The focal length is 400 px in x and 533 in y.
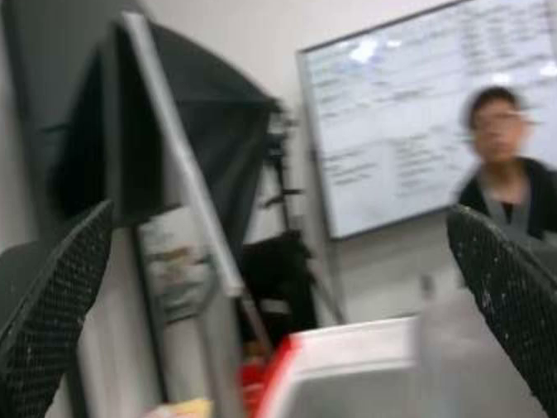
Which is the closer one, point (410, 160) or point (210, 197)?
point (210, 197)

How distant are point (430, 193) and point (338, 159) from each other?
0.56 metres

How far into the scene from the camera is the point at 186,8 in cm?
246.2

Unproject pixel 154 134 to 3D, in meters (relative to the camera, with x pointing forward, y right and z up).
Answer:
(1.212, -0.383, 0.171)

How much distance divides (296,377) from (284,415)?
33 millimetres

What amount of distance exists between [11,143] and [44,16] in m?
0.23

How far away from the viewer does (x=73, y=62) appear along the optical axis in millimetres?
818

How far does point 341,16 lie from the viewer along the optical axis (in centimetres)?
247.0

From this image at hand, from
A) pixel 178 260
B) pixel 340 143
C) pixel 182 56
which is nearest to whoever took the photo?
pixel 182 56

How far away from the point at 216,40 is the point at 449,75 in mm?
1393

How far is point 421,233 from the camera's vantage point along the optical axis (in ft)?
8.89

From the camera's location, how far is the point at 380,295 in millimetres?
2746

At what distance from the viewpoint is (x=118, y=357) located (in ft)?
3.56

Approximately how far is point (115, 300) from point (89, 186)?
36.6cm

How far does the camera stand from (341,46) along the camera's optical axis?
238.2 centimetres

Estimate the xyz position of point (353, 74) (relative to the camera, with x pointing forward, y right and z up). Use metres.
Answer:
(2.390, 0.433, 0.588)

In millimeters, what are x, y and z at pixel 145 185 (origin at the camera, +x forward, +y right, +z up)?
(1085, -368, 47)

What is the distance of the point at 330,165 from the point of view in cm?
240.9

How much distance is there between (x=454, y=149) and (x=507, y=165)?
0.89 meters

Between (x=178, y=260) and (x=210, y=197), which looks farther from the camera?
(x=178, y=260)

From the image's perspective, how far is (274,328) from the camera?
2.59 meters

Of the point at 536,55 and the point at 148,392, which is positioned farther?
the point at 536,55

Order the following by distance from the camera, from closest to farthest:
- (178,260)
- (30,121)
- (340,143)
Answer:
(30,121)
(178,260)
(340,143)
